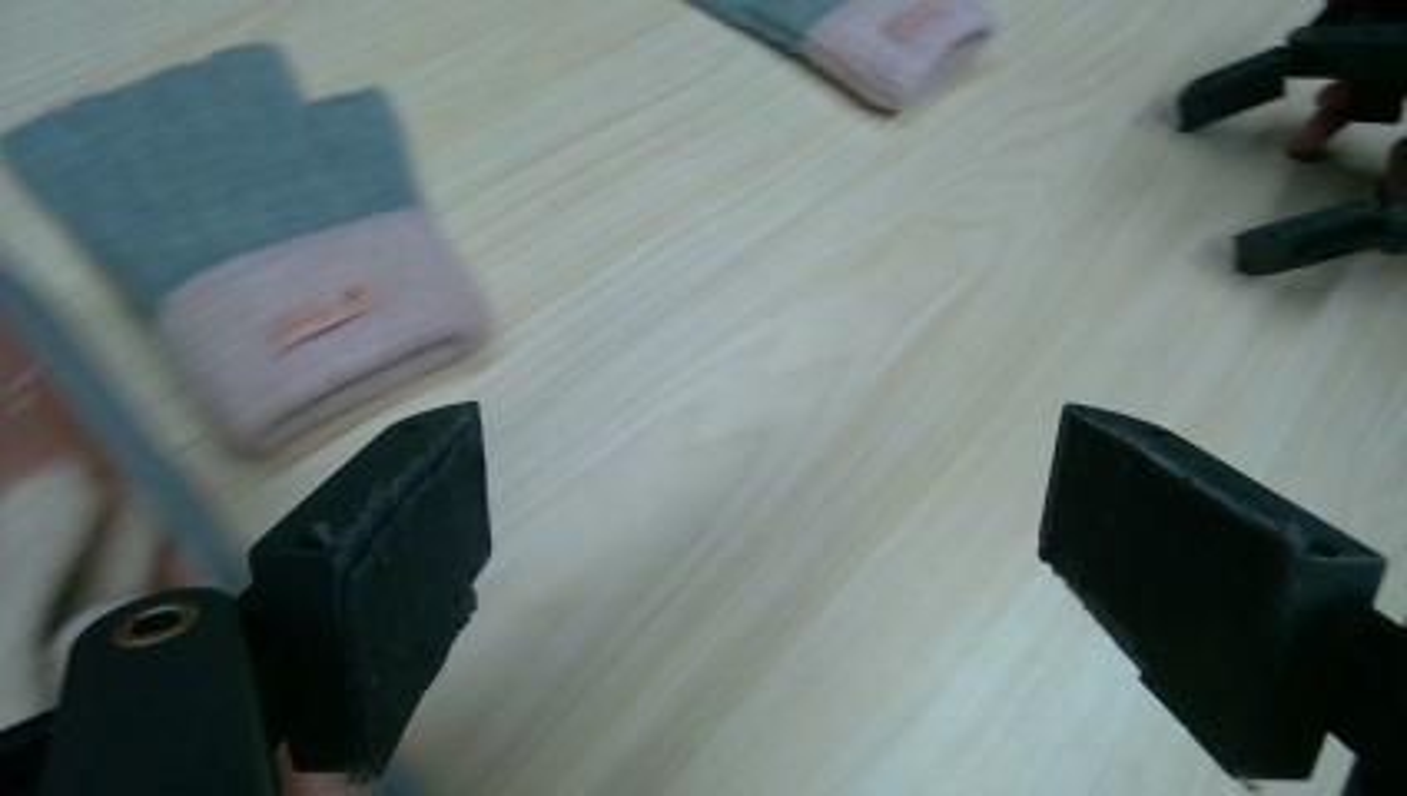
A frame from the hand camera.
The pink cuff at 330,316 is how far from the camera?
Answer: The depth is 8.0 inches.
